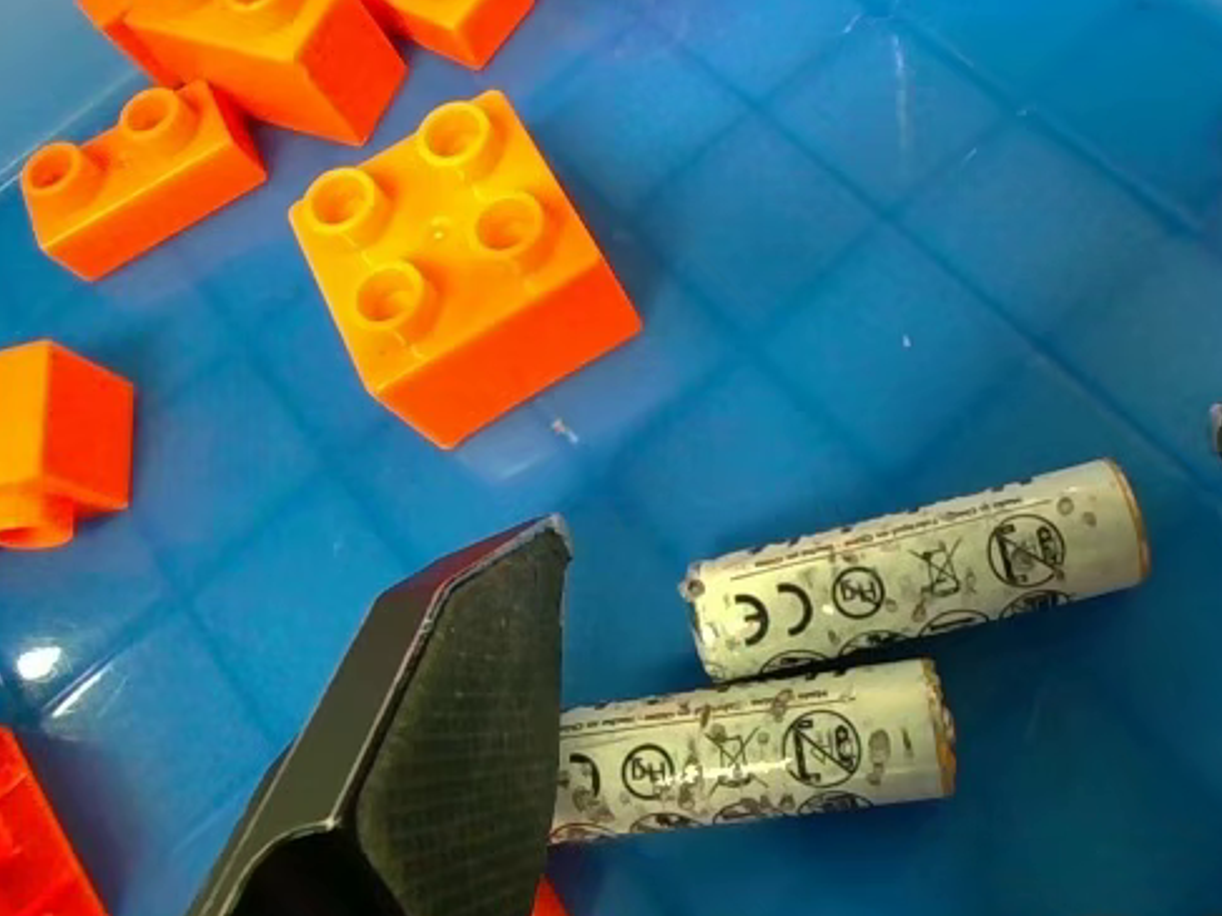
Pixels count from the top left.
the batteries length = 0.05 m
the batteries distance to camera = 0.11 m
